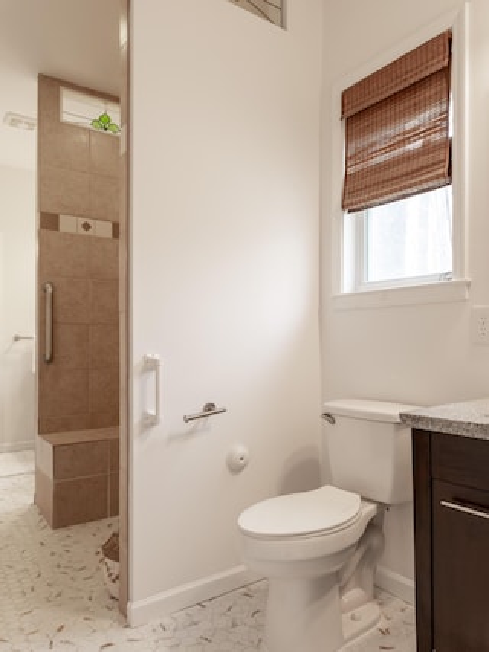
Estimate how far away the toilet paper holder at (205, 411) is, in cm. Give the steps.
Edge pixels: (183, 420), (226, 408)
Physical size: about 18.4 cm
Apparent size = sqrt((226 - 183)^2 + (420 - 408)^2) = 45 px
Focal length: about 490 px
Depth = focal length * physical size / apparent size = 490 * 18.4 / 45 = 200.4 cm
